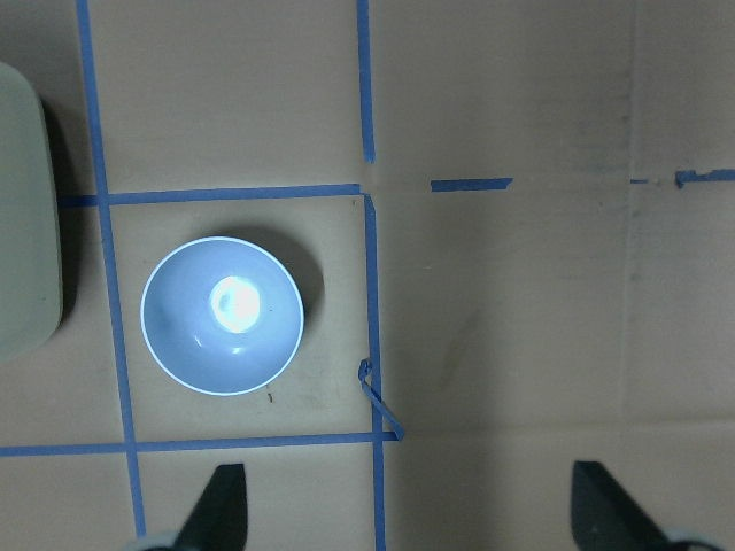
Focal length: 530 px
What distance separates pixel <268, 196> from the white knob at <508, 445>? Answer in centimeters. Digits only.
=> Not in frame
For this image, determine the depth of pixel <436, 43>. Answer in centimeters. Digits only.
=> 46.2
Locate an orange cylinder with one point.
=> Not visible
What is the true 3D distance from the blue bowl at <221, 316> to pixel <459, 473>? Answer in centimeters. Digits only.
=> 27.9
